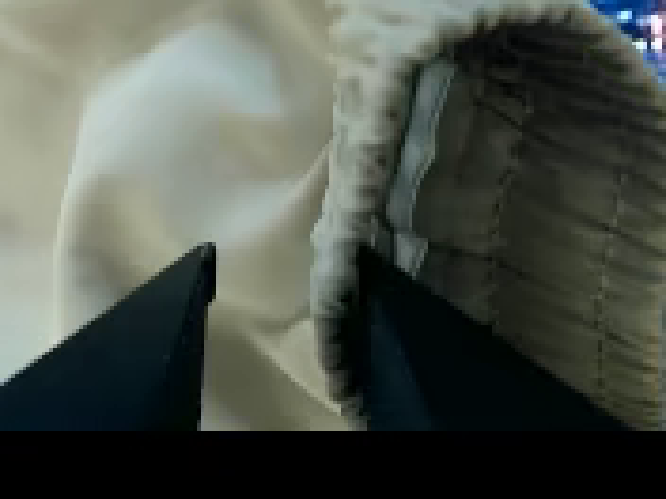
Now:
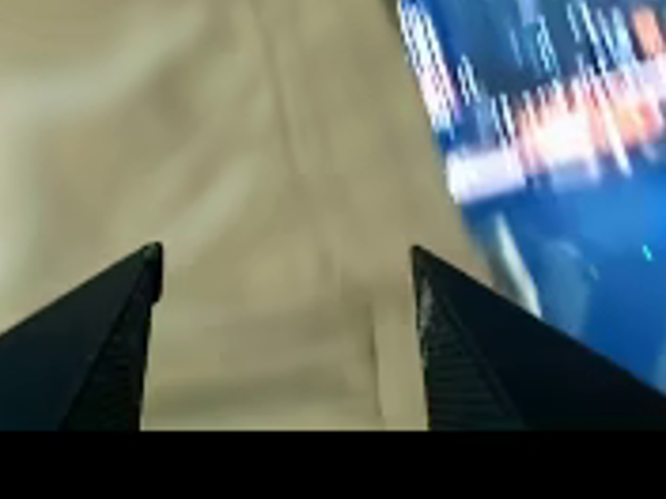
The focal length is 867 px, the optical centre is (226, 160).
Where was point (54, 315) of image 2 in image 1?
on the gripper
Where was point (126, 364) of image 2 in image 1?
on the gripper
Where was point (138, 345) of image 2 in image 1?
on the gripper
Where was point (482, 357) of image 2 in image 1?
on the gripper
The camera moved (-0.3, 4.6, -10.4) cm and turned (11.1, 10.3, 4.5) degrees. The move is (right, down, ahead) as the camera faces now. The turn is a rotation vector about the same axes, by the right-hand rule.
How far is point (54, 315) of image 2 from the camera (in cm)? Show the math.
Same point in image 1: it moves with the camera, so can't triangulate
Depth by eye ~ 13.7 cm
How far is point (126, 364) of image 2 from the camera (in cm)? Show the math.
Same point in image 1: it moves with the camera, so can't triangulate
Depth by eye ~ 15.0 cm
